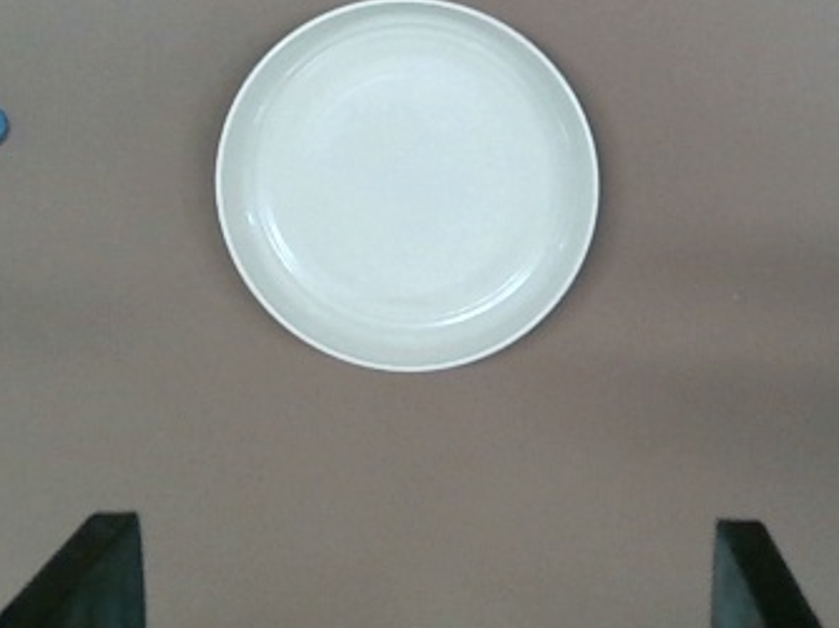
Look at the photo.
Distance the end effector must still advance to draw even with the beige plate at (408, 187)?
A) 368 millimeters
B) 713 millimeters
A
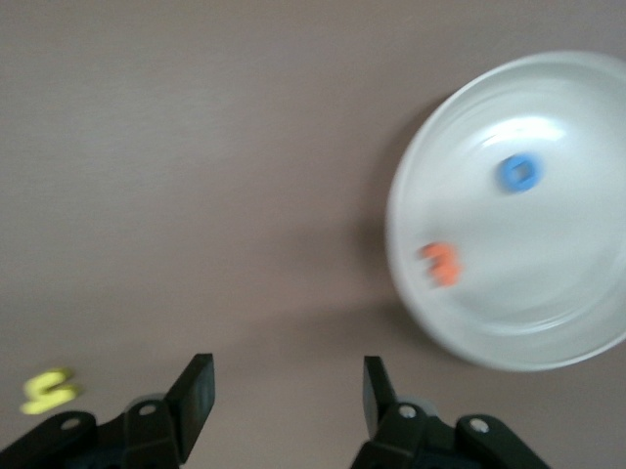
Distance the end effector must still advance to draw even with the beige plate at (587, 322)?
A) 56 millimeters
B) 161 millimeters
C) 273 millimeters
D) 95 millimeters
D
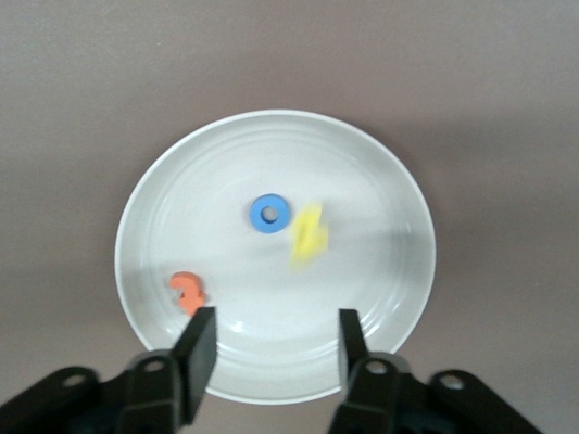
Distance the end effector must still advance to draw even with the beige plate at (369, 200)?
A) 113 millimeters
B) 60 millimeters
A
